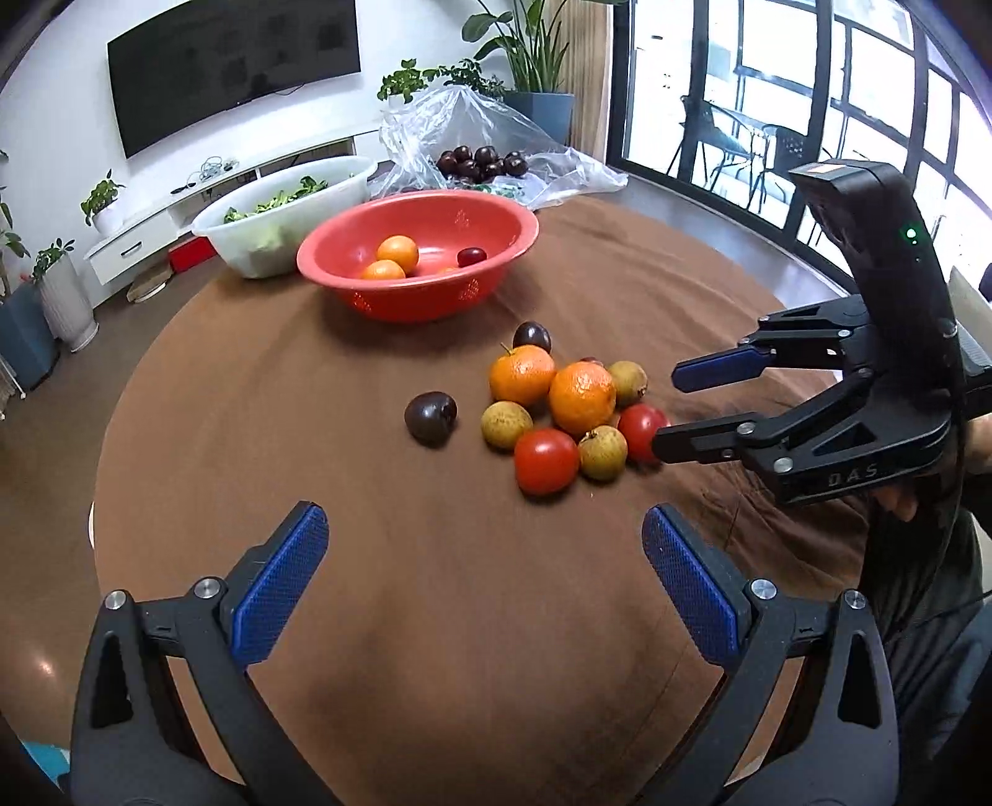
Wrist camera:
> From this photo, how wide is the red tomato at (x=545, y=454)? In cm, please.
~3.2 cm.
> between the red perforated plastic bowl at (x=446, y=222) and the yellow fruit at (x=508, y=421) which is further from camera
The red perforated plastic bowl.
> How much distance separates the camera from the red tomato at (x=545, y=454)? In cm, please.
~17.5 cm.
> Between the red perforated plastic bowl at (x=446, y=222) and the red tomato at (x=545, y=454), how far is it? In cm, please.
~27.8 cm.
